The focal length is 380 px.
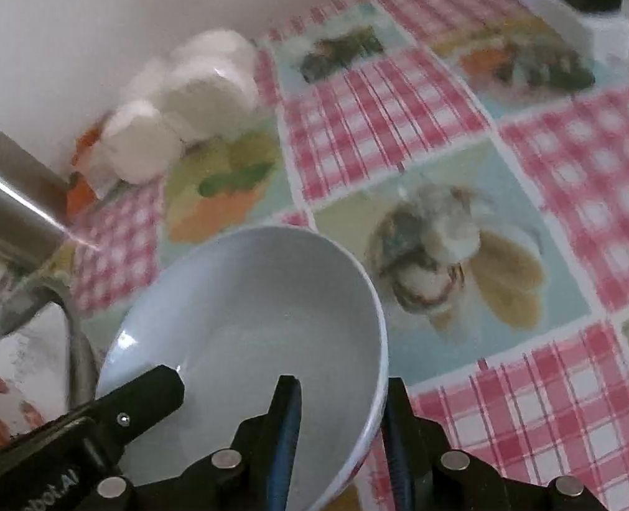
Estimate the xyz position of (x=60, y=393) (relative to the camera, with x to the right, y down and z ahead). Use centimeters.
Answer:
(-18.2, 9.2, 21.4)

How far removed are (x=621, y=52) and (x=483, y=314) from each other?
236 millimetres

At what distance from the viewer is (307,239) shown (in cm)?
13.5

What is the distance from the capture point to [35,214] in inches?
14.33

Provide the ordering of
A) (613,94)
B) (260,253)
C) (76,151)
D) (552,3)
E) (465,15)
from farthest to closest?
(76,151), (465,15), (552,3), (613,94), (260,253)

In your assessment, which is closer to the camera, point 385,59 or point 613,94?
point 613,94

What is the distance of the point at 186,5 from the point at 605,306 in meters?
0.499

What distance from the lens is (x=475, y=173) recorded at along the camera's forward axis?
193 mm

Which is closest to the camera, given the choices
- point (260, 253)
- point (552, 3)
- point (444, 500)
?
point (444, 500)

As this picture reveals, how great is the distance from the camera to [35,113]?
1.383 ft

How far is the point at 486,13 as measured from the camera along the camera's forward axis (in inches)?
10.24

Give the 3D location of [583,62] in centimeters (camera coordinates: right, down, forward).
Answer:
(18.6, -14.3, 19.7)

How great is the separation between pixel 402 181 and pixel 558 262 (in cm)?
9.7

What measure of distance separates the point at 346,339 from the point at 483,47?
0.246 metres

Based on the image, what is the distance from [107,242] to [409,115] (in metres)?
0.277

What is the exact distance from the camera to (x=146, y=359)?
15.7 cm

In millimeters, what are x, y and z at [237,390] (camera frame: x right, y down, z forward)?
(-31, 54, 145)

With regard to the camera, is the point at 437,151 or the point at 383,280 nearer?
the point at 383,280

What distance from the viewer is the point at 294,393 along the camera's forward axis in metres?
0.104

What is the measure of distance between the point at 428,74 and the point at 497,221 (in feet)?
0.438

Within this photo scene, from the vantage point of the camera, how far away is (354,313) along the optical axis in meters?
0.125

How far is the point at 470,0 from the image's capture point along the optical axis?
10.91 inches

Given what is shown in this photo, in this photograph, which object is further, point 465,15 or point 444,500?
point 465,15
